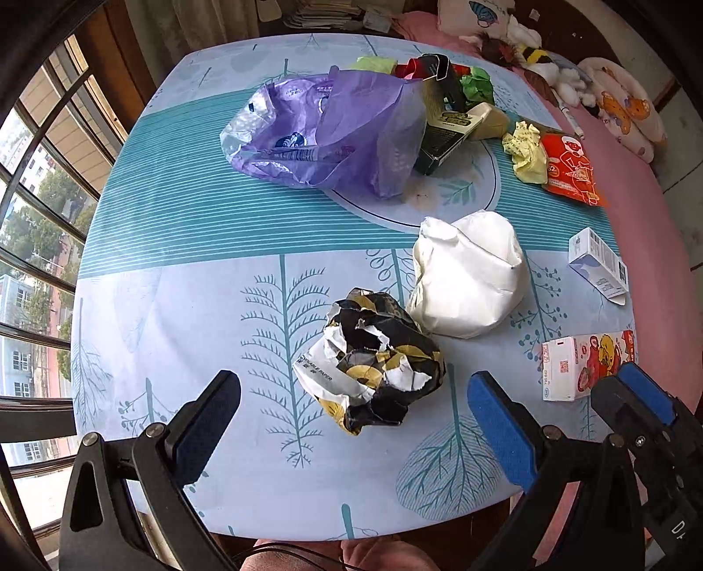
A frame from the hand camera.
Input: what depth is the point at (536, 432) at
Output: The camera is 6.2cm from the point at (536, 432).
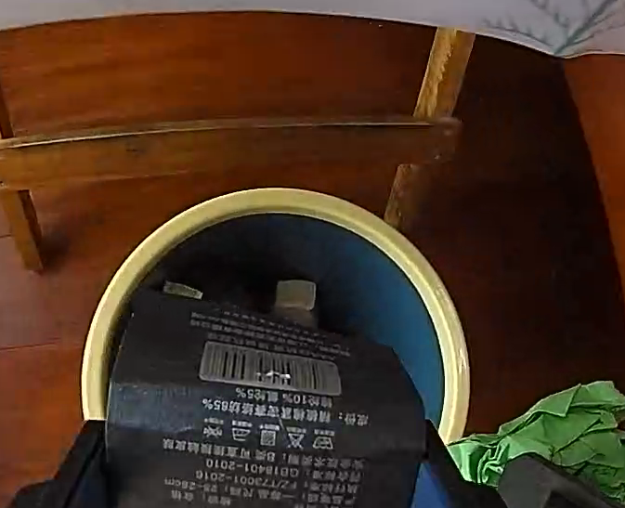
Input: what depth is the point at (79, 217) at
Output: The camera is 56.5cm from the point at (79, 217).
